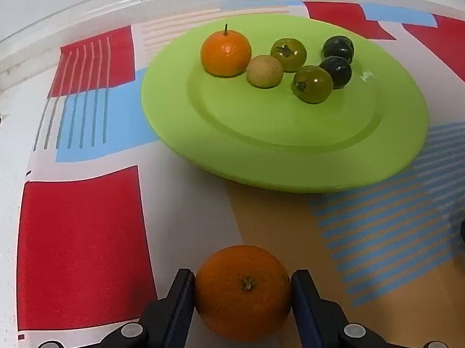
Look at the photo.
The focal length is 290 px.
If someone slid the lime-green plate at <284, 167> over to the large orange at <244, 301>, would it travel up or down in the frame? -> down
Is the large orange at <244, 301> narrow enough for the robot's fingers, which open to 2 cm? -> no
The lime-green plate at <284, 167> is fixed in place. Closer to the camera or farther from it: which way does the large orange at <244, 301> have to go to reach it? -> farther
